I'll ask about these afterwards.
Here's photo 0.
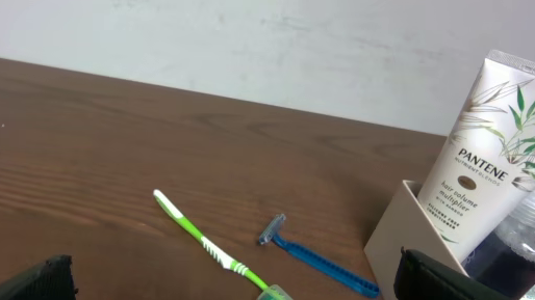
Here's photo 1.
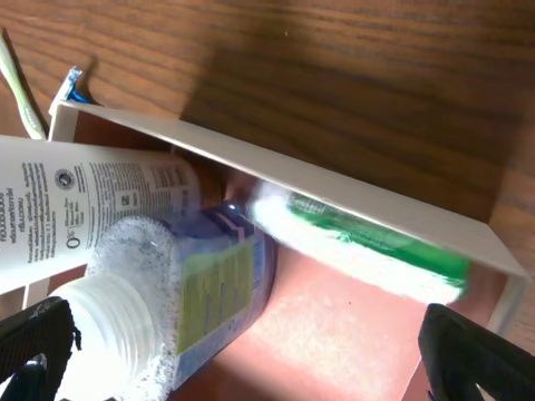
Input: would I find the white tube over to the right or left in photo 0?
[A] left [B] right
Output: [B]
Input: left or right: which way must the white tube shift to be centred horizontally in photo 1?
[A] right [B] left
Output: [A]
